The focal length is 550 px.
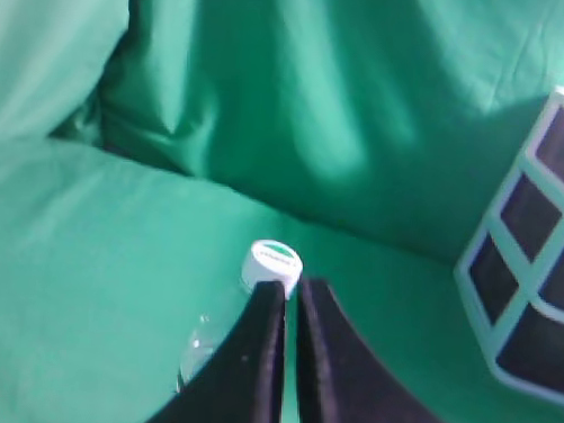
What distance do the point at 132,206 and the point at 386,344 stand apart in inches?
13.58

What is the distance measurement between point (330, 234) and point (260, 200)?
0.371 ft

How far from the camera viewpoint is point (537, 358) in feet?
1.941

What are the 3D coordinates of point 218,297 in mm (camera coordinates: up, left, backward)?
(-89, 65, -582)

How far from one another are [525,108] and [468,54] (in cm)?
10.6

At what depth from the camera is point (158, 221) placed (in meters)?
0.679

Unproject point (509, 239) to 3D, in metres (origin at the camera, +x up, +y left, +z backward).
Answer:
(-0.033, -0.276, -0.678)

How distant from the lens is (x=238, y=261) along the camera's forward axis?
65.5 cm

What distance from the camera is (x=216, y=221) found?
0.725m

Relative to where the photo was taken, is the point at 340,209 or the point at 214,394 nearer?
the point at 214,394

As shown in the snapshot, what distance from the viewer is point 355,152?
761mm

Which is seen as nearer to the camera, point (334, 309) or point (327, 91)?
point (334, 309)

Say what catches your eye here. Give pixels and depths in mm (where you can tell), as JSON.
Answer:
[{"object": "white cap", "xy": [270, 263], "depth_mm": 303}, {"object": "clear water bottle", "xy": [200, 344]}]

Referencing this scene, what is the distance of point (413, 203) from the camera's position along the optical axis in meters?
0.783

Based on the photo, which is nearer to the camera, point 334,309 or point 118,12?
point 334,309

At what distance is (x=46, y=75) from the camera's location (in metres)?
0.629

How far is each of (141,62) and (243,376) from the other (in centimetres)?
70.9

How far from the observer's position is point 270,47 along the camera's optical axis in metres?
0.707
